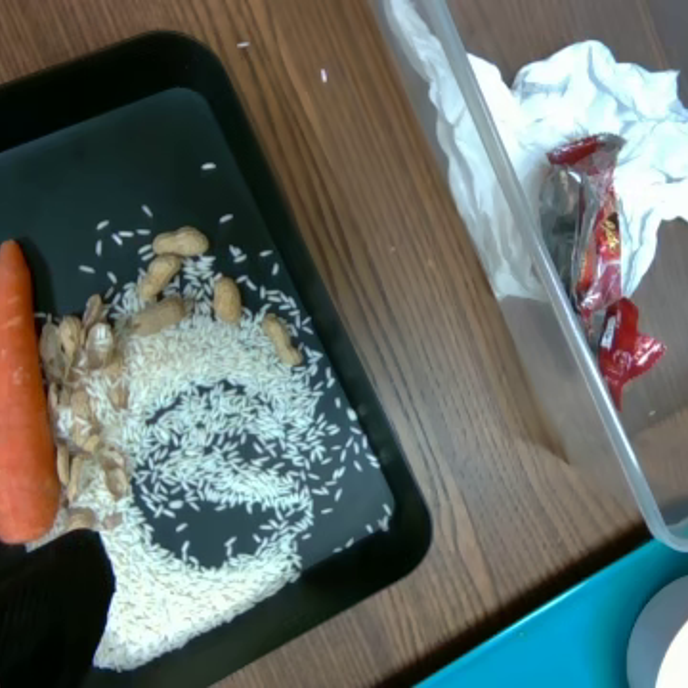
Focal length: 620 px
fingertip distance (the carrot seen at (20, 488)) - 0.244 metres
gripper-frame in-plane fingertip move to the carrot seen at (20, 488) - left: 0.169 metres, then down: 0.102 metres
